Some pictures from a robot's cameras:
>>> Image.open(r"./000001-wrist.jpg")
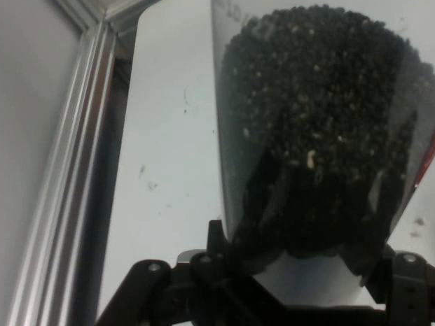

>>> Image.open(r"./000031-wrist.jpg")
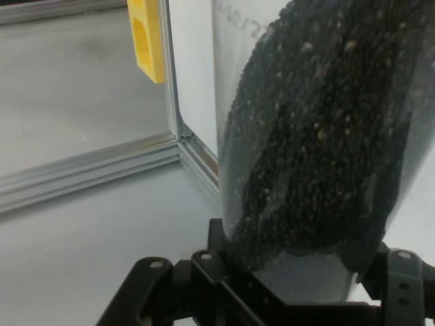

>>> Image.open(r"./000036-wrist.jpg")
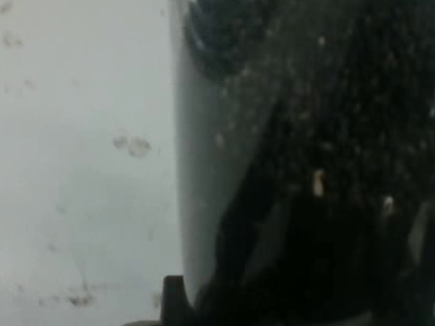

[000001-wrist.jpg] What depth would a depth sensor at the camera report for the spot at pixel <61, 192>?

0.659 m

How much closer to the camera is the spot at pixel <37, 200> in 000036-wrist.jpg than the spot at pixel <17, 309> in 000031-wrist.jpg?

0.370 m

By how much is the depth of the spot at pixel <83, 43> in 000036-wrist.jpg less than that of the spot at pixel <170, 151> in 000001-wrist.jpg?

0.125 m

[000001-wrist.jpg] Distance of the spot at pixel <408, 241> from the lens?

0.326 m

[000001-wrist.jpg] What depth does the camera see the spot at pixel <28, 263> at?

0.579 m

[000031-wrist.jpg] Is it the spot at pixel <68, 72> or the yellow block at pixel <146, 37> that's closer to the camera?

the yellow block at pixel <146, 37>

